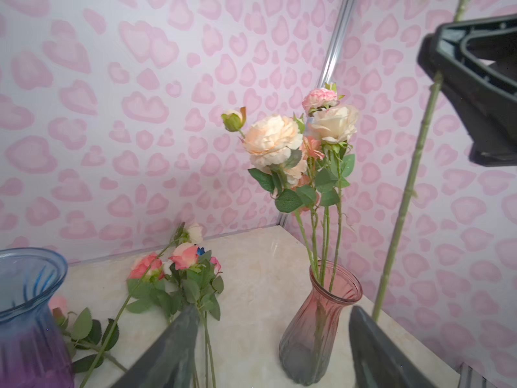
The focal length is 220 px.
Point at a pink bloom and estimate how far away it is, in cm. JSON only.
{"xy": [321, 97], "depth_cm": 43.7}
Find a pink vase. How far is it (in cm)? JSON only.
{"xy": [306, 344], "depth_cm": 41.3}
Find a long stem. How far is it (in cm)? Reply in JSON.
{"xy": [435, 88], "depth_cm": 12.3}
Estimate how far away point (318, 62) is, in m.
0.822
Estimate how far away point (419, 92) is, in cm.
65.3
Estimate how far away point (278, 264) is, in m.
0.746
